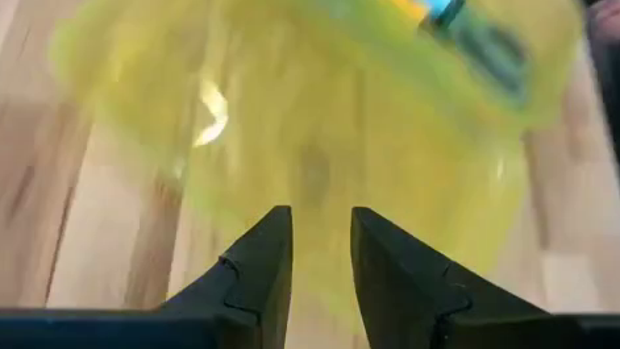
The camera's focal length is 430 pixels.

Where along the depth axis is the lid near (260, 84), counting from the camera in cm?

22.4 centimetres

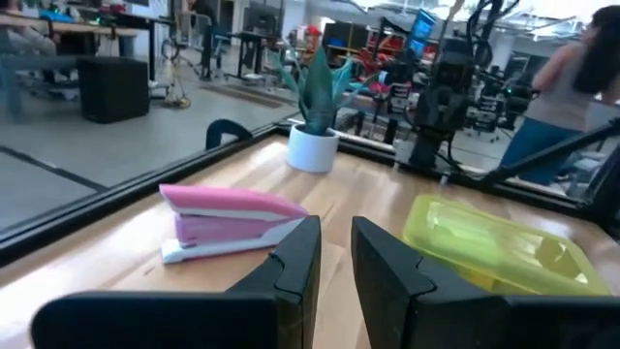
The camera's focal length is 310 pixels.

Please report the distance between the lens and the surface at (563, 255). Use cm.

38.5 centimetres

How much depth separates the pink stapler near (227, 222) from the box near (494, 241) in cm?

5.5 centimetres

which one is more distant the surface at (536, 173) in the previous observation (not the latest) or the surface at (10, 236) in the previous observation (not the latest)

the surface at (536, 173) in the previous observation (not the latest)

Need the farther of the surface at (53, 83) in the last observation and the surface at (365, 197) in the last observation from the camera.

the surface at (53, 83) in the last observation

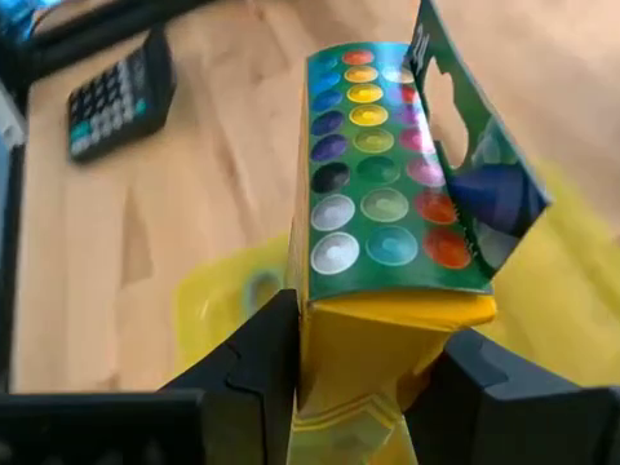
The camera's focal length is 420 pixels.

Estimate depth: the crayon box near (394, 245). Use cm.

7.1 centimetres

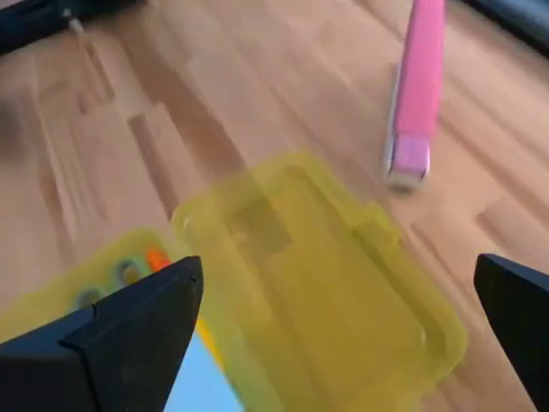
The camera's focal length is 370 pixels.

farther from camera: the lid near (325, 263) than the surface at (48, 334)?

yes

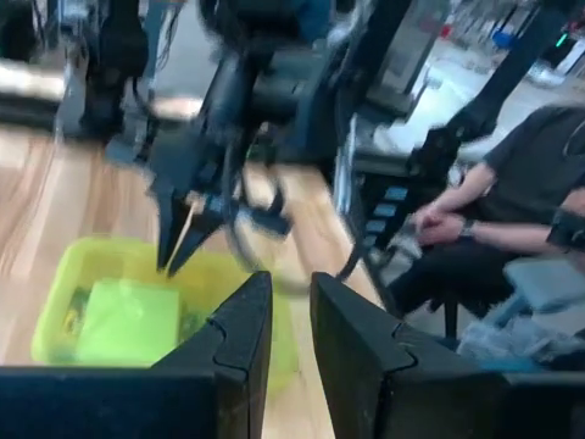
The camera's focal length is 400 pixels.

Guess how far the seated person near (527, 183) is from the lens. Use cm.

126.2 centimetres

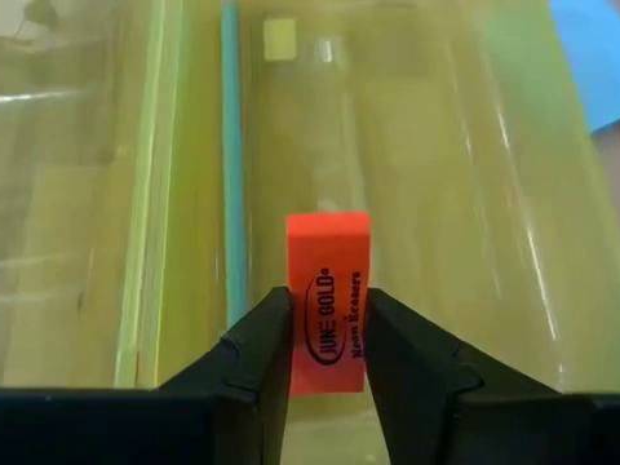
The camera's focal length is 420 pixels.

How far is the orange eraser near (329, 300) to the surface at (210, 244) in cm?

7.6 centimetres

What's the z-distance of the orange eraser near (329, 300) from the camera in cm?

9.7 centimetres

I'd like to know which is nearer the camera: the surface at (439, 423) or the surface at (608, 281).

the surface at (439, 423)

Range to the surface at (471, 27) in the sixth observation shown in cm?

20.8 centimetres

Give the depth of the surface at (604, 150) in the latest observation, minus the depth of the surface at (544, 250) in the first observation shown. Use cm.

-7.6 centimetres

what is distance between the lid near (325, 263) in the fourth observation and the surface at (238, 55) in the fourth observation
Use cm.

28.5 centimetres

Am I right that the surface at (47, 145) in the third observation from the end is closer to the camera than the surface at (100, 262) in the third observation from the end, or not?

no

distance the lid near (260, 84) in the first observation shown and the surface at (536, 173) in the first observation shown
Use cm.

19.5 centimetres

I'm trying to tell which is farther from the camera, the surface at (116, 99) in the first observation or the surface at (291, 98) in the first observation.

the surface at (291, 98) in the first observation

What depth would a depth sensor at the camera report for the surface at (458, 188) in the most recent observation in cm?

17.9 centimetres

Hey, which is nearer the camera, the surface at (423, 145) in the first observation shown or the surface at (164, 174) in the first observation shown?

the surface at (164, 174) in the first observation shown

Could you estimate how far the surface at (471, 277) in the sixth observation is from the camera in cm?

16.5 centimetres

